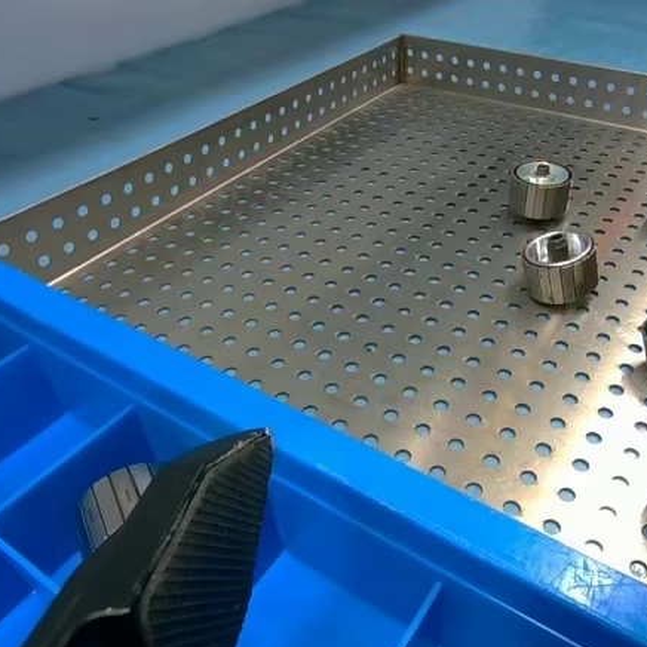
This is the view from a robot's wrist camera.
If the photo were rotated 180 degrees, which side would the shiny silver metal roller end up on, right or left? Left
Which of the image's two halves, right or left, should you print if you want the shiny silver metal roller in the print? Right
